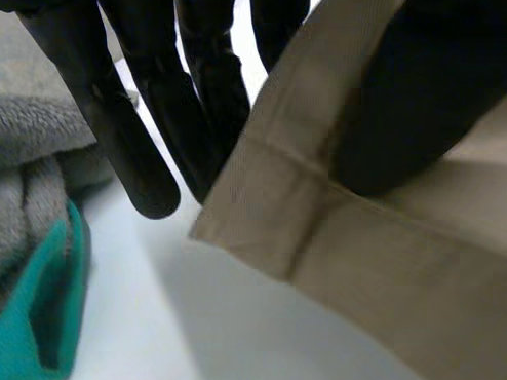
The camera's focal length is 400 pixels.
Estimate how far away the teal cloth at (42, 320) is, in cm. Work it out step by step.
Actual size ≈ 3.0 cm
Opposite edges: (5, 309), (79, 332)
Apparent size = √((79 - 5)² + (332 - 309)²) = 77 px
Distance = focal length × actual size / apparent size = 400 × 3.0 / 77 = 15.6 cm
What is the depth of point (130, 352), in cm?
15.1
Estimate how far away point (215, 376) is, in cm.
13.0
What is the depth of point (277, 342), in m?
0.13
